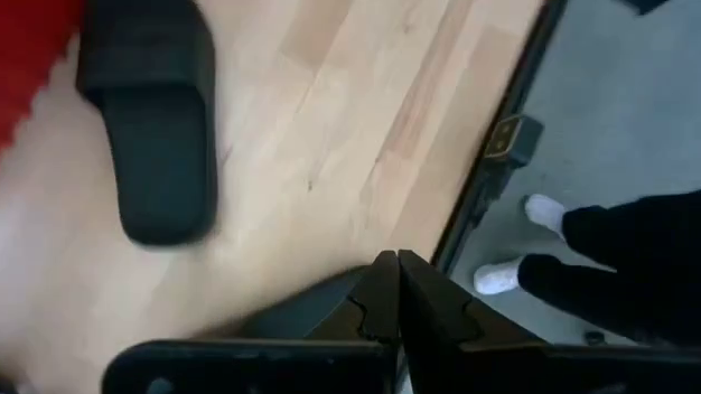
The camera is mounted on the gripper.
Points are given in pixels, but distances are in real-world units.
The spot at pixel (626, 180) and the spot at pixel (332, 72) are 154.2 centimeters apart.
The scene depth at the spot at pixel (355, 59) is 39.0 centimeters.
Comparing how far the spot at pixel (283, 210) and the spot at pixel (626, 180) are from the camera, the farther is the spot at pixel (626, 180).
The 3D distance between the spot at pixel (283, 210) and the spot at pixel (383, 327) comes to 31.7 centimeters.
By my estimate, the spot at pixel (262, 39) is 37.7 centimeters from the camera.
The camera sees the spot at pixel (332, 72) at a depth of 38.5 centimeters.
